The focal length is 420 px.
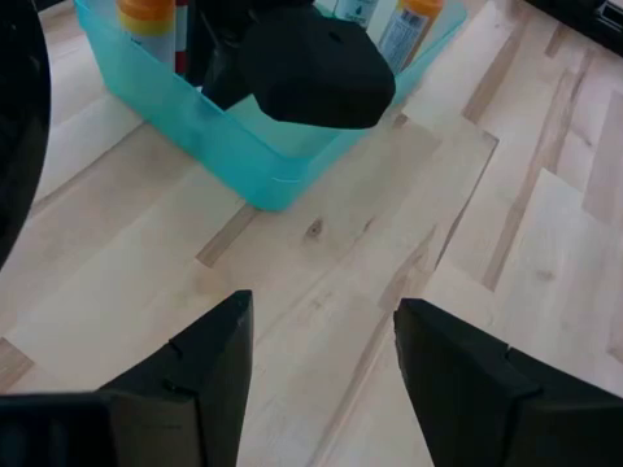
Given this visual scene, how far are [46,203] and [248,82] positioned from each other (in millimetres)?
161

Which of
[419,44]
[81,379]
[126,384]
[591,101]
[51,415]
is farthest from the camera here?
[591,101]

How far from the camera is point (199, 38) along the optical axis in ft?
0.816

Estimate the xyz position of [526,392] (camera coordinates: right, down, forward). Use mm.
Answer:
(31, 23, 62)

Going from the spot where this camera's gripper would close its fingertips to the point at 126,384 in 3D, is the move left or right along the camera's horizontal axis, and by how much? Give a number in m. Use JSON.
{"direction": "left", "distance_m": 0.031}

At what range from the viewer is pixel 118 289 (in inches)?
8.99

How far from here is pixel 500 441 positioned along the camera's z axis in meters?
0.065

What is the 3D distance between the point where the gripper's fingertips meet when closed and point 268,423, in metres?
0.135

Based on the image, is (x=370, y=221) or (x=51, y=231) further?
(x=370, y=221)

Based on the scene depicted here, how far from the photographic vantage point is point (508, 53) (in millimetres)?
468

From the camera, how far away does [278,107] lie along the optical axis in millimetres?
157

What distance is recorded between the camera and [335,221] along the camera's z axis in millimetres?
293

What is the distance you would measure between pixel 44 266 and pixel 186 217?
0.084 metres

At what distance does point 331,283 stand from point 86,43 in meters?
0.261

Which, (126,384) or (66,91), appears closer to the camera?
(126,384)

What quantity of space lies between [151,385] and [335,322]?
20.2 cm

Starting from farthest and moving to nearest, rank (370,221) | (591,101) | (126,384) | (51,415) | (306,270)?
(591,101) > (370,221) > (306,270) > (126,384) > (51,415)

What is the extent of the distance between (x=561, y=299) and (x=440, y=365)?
0.922 ft

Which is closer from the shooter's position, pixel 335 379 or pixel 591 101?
pixel 335 379

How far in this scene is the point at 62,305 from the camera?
0.709 feet

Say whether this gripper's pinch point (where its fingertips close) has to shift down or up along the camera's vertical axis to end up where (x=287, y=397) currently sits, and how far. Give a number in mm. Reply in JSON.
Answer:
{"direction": "down", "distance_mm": 69}

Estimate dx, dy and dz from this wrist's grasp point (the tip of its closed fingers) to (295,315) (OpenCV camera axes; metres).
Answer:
(-0.014, 0.029, 0.141)

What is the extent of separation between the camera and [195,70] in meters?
0.265

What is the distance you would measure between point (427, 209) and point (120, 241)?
0.217 m

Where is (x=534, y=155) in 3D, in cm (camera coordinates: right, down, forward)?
(20.2, -7.2, 39.2)

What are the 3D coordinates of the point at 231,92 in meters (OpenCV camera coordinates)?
(-0.046, -0.080, 0.237)

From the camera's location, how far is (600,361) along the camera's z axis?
0.969 feet
